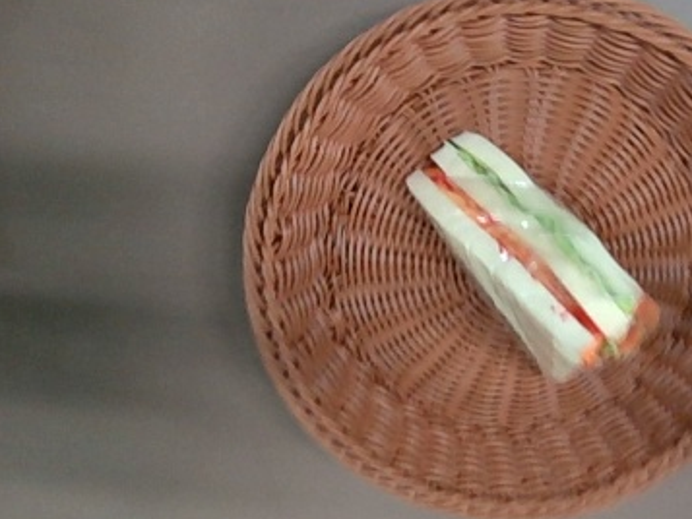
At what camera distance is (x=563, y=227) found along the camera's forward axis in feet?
1.138

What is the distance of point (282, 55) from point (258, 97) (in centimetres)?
2.7

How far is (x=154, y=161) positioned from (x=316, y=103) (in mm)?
118

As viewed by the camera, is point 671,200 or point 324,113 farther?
point 671,200

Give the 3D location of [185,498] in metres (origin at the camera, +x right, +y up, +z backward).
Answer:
(-0.103, -0.157, -0.504)

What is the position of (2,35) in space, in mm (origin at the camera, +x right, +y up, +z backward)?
(-182, 120, -437)

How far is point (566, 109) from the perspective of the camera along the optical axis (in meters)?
0.402

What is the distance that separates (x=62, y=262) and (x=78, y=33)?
0.131 meters

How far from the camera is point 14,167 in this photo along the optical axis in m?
0.455

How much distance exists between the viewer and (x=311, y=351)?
1.396 ft

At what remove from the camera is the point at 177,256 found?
460 mm

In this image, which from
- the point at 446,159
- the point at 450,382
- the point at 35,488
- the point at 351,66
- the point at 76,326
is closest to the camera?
the point at 351,66

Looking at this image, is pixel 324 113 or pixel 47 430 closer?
pixel 324 113

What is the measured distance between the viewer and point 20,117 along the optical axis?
1.468 feet

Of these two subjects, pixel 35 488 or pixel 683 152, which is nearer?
pixel 683 152

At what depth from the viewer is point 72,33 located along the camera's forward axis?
1.419ft

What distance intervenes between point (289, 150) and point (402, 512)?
0.842ft

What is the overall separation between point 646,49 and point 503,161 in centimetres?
9.0

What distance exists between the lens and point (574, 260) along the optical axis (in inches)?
13.10

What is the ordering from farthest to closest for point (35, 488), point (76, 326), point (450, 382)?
point (35, 488), point (76, 326), point (450, 382)

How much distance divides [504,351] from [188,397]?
19.9cm

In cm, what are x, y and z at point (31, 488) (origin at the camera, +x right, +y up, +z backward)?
(-20.1, -14.9, -51.1)

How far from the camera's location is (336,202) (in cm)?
43.0
